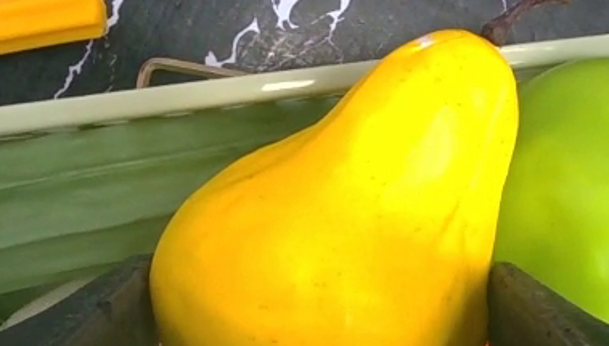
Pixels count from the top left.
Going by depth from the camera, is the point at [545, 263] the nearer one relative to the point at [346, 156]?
No.
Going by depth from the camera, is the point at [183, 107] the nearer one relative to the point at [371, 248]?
No.
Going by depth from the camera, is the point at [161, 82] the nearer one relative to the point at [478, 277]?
No.
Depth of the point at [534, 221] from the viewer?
It's about 0.142 m away.
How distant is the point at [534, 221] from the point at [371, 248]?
Approximately 0.045 m.
